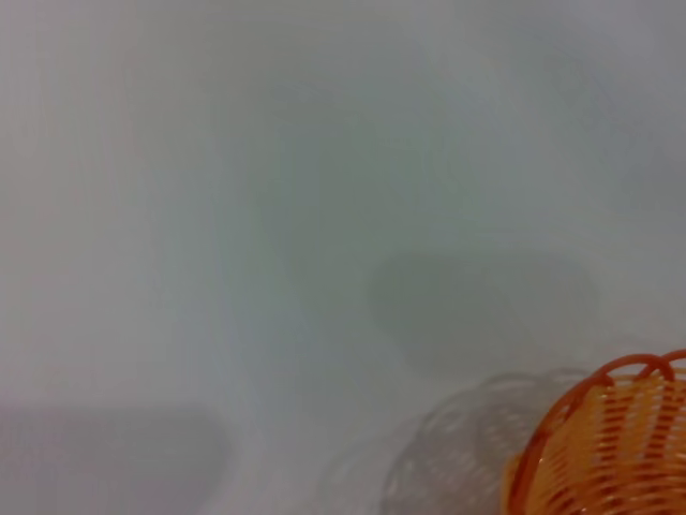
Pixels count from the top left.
Of the spot at pixel (593, 136) and the spot at pixel (363, 182), which lies nearer to the camera?
a: the spot at pixel (593, 136)
b: the spot at pixel (363, 182)
b
closer to camera: the spot at pixel (588, 217) or the spot at pixel (348, 330)?
a: the spot at pixel (588, 217)
b: the spot at pixel (348, 330)
b
What depth does the camera see the spot at pixel (453, 195) at?
a: 36 in
b: 6 in
c: 20 in
d: 11 in
d
How much distance separates the camera from the spot at pixel (673, 311)?
a: 4 in
b: 7 in
c: 11 in
d: 18 in
c
Please give distance of the spot at pixel (363, 182) from the spot at pixel (348, 330).
a: 3 in
b: 6 in
c: 2 in
d: 4 in
a
